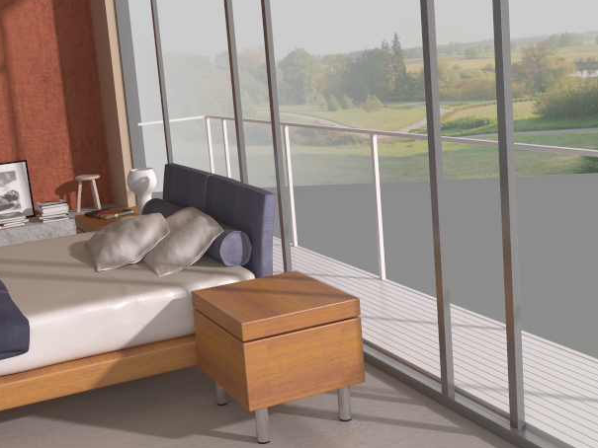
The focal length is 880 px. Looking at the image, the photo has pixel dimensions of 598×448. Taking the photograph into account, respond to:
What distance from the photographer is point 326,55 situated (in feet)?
80.4

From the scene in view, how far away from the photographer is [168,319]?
424 cm

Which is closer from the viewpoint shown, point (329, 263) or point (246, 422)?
point (246, 422)

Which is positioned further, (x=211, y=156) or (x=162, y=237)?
(x=211, y=156)

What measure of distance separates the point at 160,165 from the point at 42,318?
22.7 meters

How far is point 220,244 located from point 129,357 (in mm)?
774

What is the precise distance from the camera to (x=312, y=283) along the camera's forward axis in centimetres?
414

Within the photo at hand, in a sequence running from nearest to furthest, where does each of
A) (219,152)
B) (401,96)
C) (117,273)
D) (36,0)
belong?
(117,273)
(36,0)
(401,96)
(219,152)

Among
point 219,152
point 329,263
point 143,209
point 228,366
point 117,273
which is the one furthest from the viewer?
point 219,152

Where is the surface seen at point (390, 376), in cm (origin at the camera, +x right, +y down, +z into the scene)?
(46, 76, 445)

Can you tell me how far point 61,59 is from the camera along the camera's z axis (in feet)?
27.4

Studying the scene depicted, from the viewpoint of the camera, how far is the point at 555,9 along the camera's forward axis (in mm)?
22906

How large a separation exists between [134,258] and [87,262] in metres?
0.33

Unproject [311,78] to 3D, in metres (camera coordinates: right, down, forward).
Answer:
(0.36, -4.12, 24.72)

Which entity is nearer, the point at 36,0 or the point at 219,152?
the point at 36,0

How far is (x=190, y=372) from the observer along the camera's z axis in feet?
15.4

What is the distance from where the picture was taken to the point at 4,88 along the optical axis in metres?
8.15

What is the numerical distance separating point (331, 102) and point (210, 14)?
14.3 ft

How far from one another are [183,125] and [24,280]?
21.6 m

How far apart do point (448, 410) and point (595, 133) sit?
20845 mm

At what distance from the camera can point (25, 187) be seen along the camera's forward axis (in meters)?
8.31

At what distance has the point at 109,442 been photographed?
12.8 ft

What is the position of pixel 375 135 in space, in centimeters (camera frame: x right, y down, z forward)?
(49, -58, 574)
